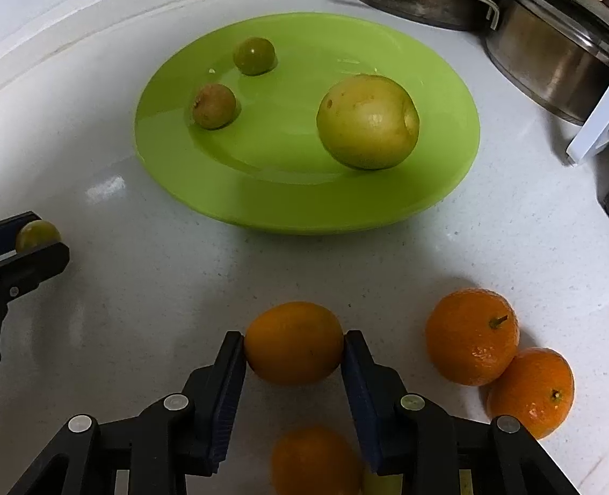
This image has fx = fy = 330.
From where the camera sits, does the point at x=263, y=354 lie nearer than the point at x=557, y=303? True or false? Answer: True
The point at x=103, y=84 — depth in m? Use a full sentence. Answer: In this image, the depth of the point at x=103, y=84 is roughly 0.230 meters.
dist the point at x=452, y=27 to the point at x=428, y=218 in m? Use a full sentence. Answer: The actual distance between the point at x=452, y=27 and the point at x=428, y=218 is close to 0.263 meters.
How far from the camera would you say the point at x=428, y=218 is in m? Use a full sentence. Answer: In camera coordinates, the point at x=428, y=218 has a depth of 0.166 meters.
Relative to the camera, is the point at x=452, y=27 farther off than the point at x=289, y=249? True or false? Answer: True
